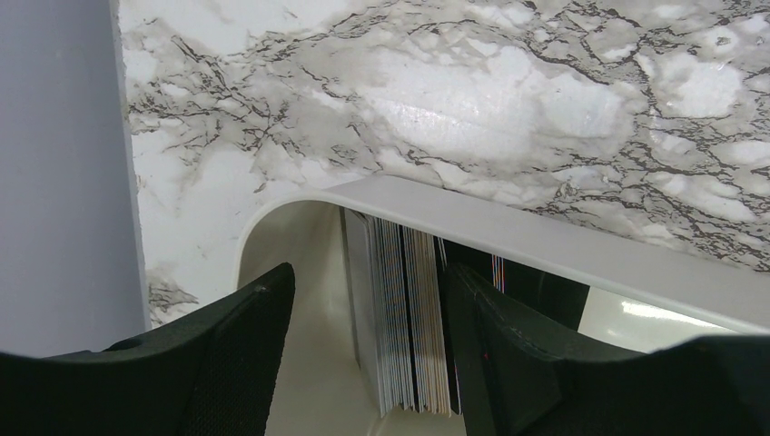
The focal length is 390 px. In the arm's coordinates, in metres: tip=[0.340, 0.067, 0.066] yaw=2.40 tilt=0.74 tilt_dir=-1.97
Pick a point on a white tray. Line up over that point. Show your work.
White tray: pixel (508, 231)
Where the gripper would land: (393, 250)
Offset right in the image ≈ 0.050 m
Offset up in the image ≈ 0.016 m
Image right, in the arm's axes = (cos(yaw), sin(yaw)) = (cos(2.40), sin(2.40)) = (-0.737, 0.675)
Image up, in the arm's axes = (-sin(yaw), cos(yaw)) = (-0.675, -0.737)
Move = offset right × image right + offset up × image up = 0.050 × (-0.737, 0.675) + 0.016 × (-0.675, -0.737) = (-0.048, 0.022) m
Target = tip + move = (0.340, 0.067) + (-0.048, 0.022) = (0.292, 0.089) m
Length of the move = √((-0.048)² + 0.022²) = 0.053 m
Lined up before the move (within 0.02 m)? 0.053 ≥ 0.02, so no
